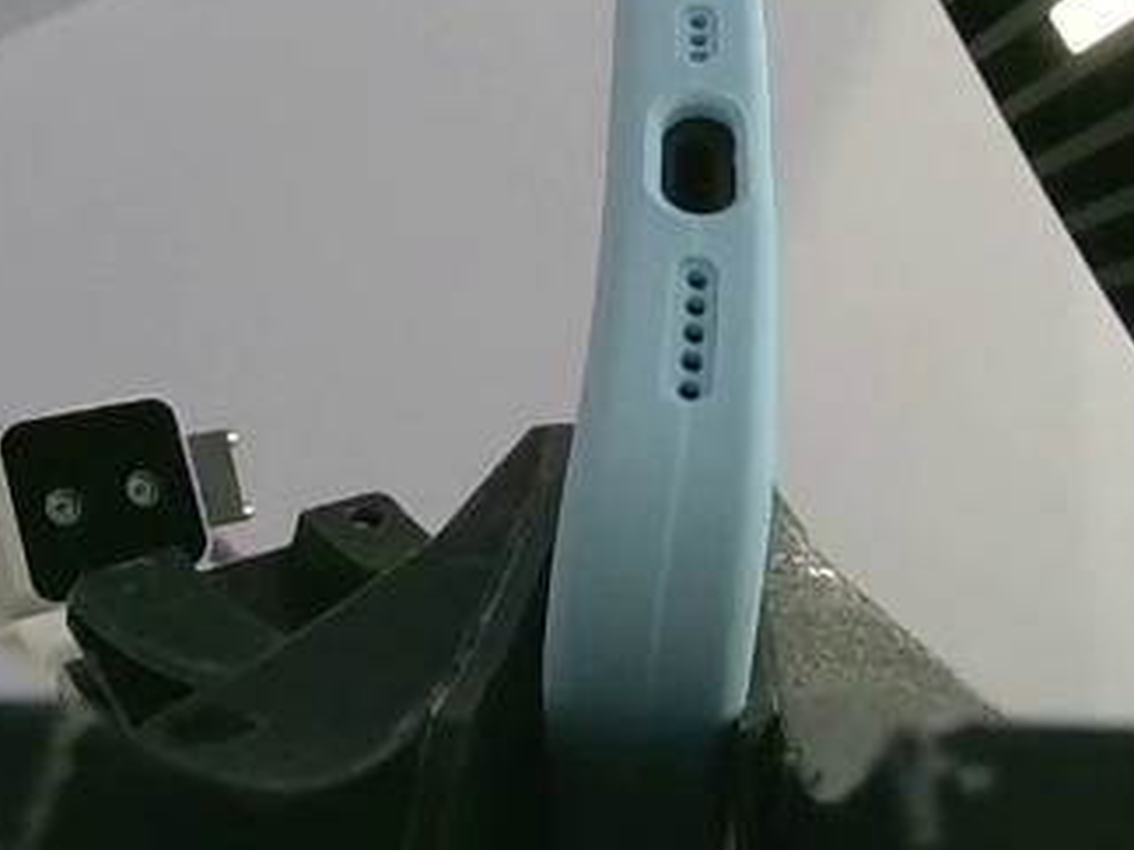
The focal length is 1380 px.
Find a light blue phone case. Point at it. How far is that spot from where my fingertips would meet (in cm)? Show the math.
Where the fingertips would meet: at (650, 464), depth ≈ 14.9 cm
Light blue phone case: at (670, 484), depth ≈ 8.7 cm
Forward = object depth - fingertip depth = 8.7 - 14.9 = -6.2 cm
Right of the fingertips ≈ 0.3 cm
Down from the fingertips ≈ -0.6 cm
Total distance = √(forward² + right² + down²) = √((-6.2)² + 0.3² + (-0.6)²) = 6.2 cm
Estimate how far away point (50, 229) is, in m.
0.785
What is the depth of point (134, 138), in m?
0.801
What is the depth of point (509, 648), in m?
0.088
